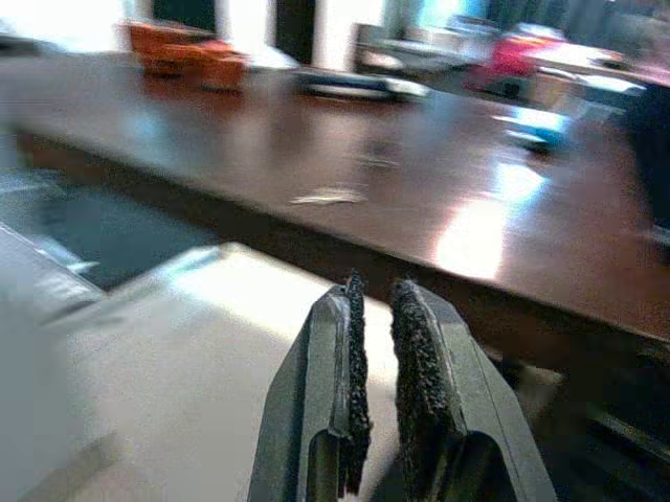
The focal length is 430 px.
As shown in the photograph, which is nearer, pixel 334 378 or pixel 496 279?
pixel 334 378

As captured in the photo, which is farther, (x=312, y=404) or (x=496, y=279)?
(x=496, y=279)

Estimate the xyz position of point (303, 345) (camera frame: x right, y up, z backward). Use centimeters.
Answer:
(-0.6, -2.0, -8.5)

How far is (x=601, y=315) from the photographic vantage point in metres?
0.31

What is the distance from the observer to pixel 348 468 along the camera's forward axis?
0.230 feet

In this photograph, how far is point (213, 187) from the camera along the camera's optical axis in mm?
431

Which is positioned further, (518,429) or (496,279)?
(496,279)

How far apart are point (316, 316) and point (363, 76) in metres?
0.87

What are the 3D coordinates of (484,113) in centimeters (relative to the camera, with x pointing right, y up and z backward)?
(33.2, 29.4, -93.4)

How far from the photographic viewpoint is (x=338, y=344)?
3.23 inches

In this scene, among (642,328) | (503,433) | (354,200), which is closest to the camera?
(503,433)

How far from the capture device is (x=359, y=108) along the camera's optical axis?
0.85m

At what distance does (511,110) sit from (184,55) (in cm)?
73.9

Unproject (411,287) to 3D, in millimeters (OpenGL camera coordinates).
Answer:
(19, -10, -105)

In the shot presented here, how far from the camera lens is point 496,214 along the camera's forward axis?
437mm

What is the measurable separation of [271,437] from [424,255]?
29.7 cm

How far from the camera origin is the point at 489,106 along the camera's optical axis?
1024 mm

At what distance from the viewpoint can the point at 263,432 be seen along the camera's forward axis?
0.07 m

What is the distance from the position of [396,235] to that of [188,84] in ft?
2.34

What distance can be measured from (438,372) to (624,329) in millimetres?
293

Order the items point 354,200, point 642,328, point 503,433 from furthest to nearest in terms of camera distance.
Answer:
point 354,200 → point 642,328 → point 503,433

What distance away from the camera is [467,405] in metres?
0.07
